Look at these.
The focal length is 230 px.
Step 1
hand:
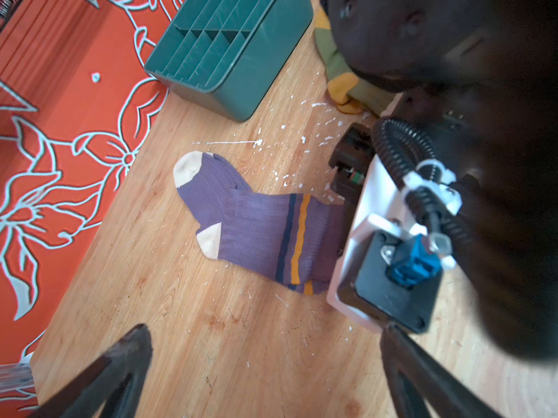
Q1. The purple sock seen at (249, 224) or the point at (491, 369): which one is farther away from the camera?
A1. The purple sock seen at (249, 224)

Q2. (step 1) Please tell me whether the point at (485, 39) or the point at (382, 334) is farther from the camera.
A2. The point at (382, 334)

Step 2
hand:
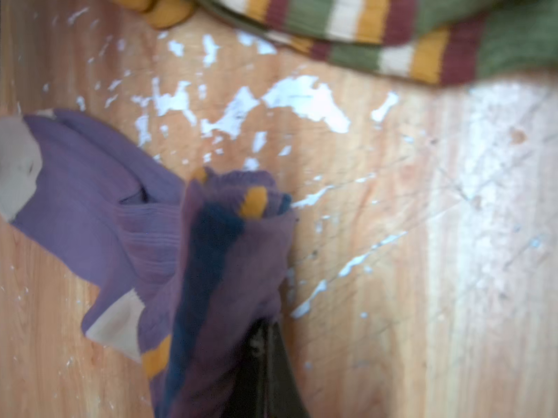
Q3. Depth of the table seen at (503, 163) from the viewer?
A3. 8.1 cm

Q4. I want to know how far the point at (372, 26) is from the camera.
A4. 8.1 cm

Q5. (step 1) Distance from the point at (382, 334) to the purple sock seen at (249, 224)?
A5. 22.9 cm

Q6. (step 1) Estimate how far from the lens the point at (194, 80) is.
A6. 39.6 cm

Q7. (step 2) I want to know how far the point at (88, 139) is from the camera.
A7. 14.1 cm

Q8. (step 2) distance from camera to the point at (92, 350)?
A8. 16.8 cm

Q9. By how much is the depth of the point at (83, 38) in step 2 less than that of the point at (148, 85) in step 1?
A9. 41.5 cm

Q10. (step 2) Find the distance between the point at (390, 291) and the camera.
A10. 9.6 cm

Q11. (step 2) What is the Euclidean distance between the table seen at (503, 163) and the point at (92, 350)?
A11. 25.4 cm

